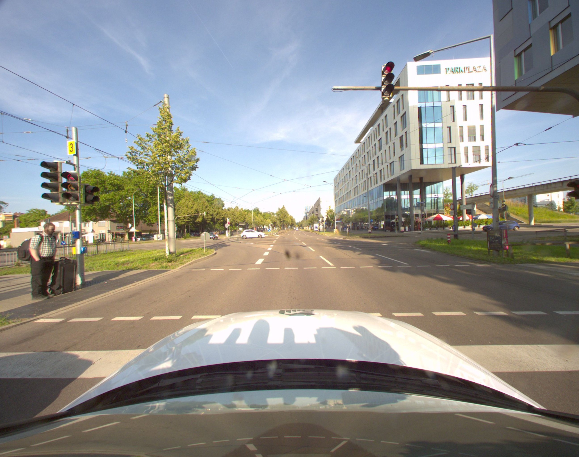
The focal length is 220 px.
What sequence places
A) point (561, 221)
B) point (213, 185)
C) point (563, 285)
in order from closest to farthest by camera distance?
point (563, 285), point (213, 185), point (561, 221)

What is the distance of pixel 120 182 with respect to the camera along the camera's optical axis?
4418 cm

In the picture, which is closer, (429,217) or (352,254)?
(352,254)

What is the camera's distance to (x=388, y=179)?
149 feet

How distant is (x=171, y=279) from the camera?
22.1 feet

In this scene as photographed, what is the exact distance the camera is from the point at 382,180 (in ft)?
164

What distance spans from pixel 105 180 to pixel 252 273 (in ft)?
159

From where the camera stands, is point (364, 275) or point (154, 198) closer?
point (364, 275)

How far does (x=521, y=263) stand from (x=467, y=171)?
4177cm

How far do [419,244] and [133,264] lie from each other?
18.2 m

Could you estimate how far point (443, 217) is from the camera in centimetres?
4146

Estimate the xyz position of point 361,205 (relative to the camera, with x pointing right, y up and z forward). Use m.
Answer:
(20.45, 6.56, 65.35)

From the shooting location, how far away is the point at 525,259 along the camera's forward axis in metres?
8.49

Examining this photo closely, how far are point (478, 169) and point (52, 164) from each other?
2046 inches

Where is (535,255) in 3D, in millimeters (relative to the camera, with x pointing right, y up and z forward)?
(10394, -1181, 9288)

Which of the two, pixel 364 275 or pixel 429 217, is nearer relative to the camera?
pixel 364 275

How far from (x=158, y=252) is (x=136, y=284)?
11.1 metres

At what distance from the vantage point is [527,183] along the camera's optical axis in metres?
38.6

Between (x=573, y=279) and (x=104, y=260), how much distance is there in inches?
755

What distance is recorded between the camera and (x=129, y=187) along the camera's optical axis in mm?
43180

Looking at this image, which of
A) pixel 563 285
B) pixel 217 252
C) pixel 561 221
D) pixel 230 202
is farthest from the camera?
pixel 561 221

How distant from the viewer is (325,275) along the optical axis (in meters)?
6.79

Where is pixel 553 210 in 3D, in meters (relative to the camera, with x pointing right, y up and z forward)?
(60.24, 3.73, 50.25)
